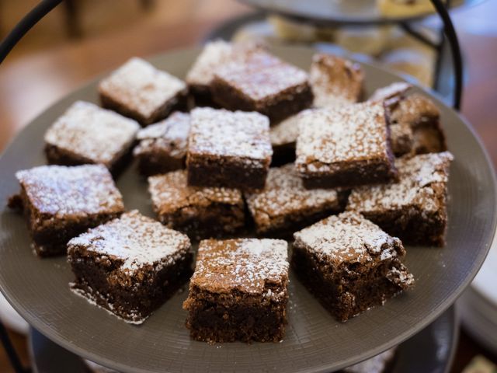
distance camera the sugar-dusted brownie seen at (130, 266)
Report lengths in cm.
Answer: Estimated at 36.8 cm.
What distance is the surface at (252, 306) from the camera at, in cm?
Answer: Its depth is about 35.9 cm.
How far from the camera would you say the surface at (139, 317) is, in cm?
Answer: It's about 37.3 cm away.
